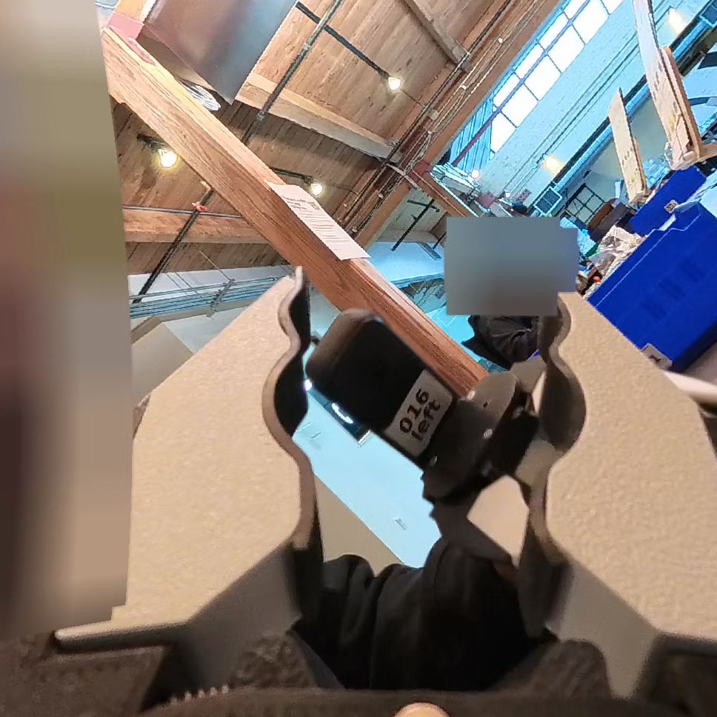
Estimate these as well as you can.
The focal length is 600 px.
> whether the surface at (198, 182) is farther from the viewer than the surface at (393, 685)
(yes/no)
yes
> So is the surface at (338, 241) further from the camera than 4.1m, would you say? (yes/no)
no
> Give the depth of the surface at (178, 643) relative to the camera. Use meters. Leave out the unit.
0.07
